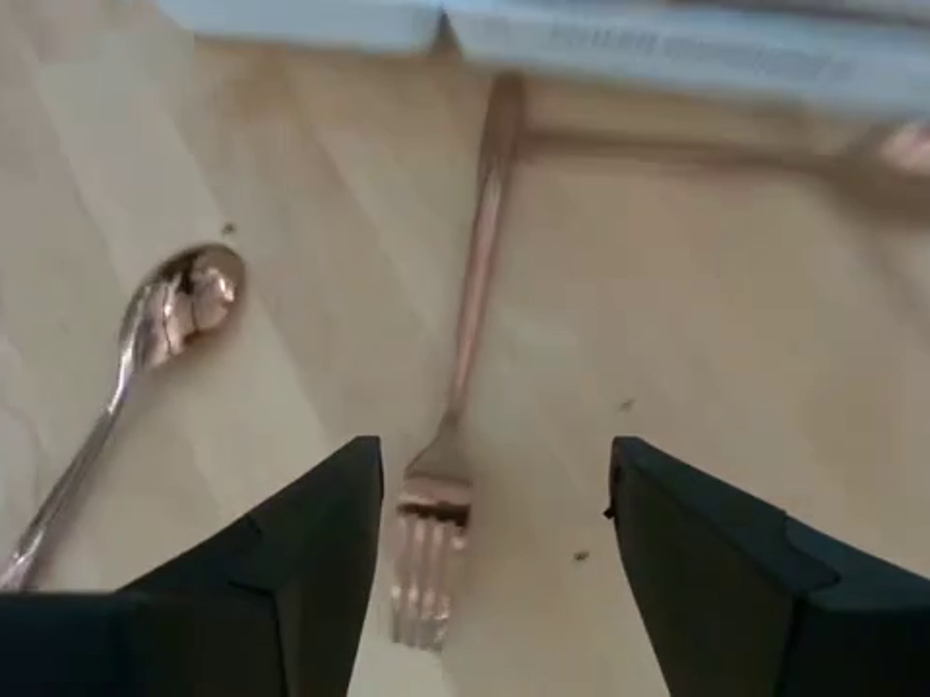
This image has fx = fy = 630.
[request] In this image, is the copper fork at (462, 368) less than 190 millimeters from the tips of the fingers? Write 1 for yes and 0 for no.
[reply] 1
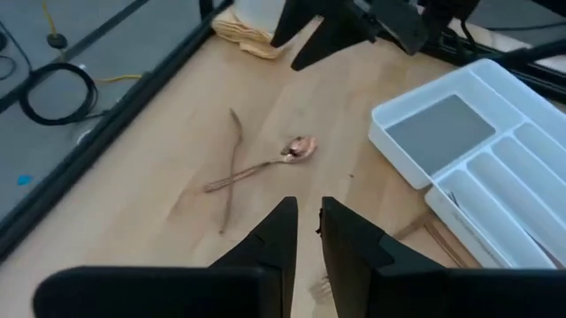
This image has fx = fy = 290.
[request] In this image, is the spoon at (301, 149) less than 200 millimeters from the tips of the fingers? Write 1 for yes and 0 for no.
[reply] 0
